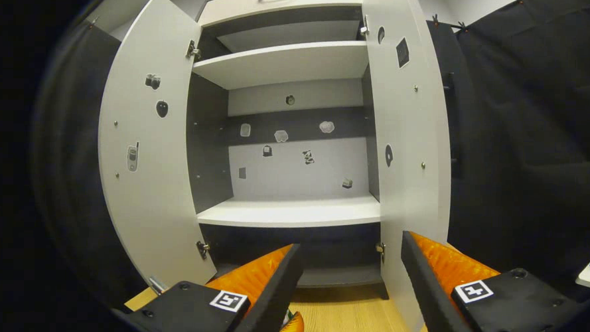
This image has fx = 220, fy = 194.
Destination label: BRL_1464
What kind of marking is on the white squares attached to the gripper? A black-and-white, code-like pattern
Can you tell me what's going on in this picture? A white cabinet stands with both doors open, showing shelves and small sticker-like patches inside, while two black and orange gripper fingers reach in from the bottom of the view.
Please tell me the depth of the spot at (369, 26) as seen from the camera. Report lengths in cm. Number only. 39.4
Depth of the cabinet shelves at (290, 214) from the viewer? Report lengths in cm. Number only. 61.1
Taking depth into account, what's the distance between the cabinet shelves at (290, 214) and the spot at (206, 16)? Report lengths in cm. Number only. 76.6
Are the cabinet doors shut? No, they're open.
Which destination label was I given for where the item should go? The destination label is BRL_1464.
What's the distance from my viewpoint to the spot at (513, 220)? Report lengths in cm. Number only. 63.4
